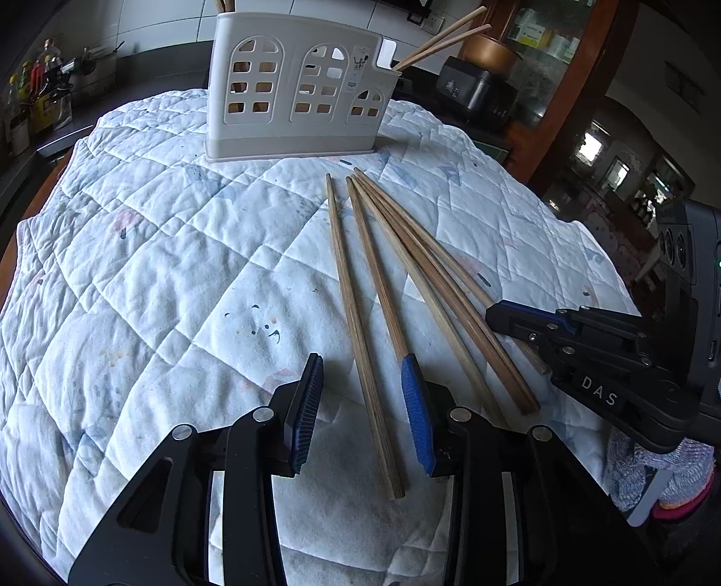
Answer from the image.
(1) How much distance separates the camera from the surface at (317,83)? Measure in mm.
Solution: 195 mm.
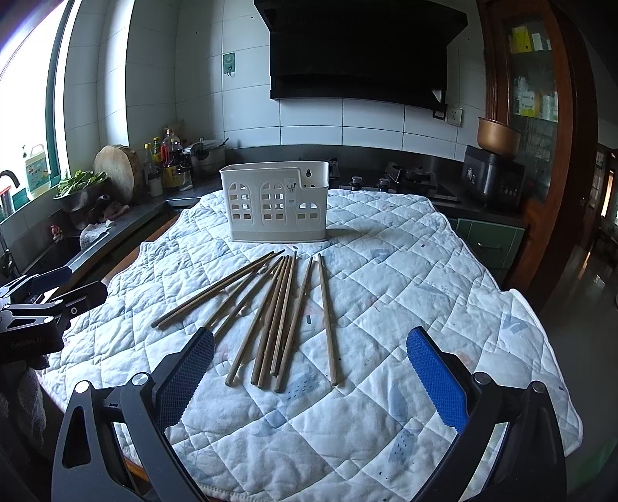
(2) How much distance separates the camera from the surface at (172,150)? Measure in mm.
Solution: 863 mm.
